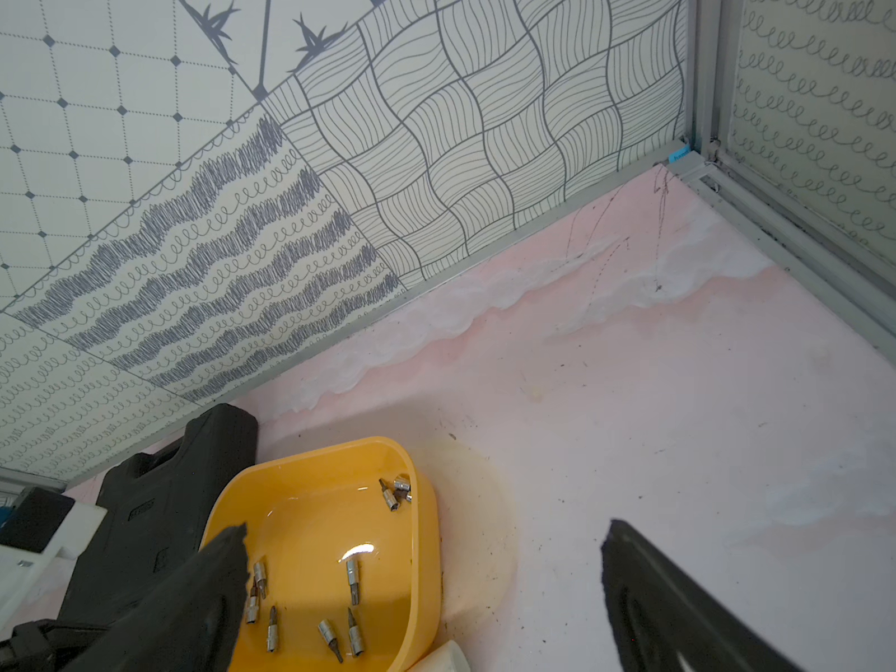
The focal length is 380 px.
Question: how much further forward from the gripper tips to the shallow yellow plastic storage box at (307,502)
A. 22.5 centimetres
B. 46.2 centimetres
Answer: A.

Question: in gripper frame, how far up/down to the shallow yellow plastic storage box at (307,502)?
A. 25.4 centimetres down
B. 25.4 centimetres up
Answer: A.

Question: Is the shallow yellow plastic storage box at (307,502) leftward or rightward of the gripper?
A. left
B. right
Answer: A.

